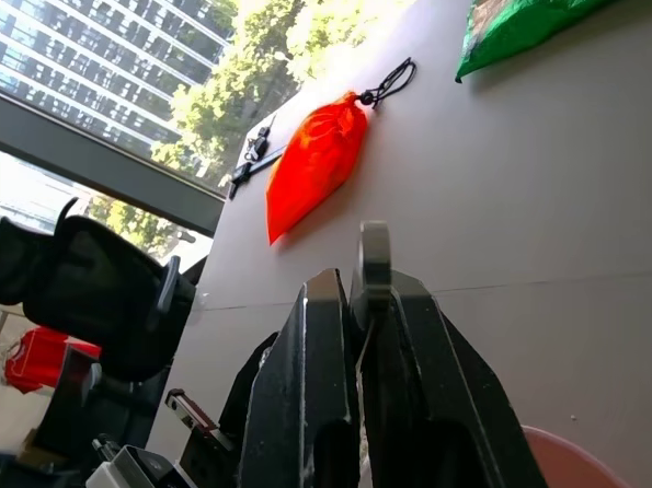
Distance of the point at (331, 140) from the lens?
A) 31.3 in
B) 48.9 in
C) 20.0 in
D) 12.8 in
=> C
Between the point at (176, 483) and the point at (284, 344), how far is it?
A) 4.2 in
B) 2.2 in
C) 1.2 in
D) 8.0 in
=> D
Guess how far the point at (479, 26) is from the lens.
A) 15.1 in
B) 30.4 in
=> A
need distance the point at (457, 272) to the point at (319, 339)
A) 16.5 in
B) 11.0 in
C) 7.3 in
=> B
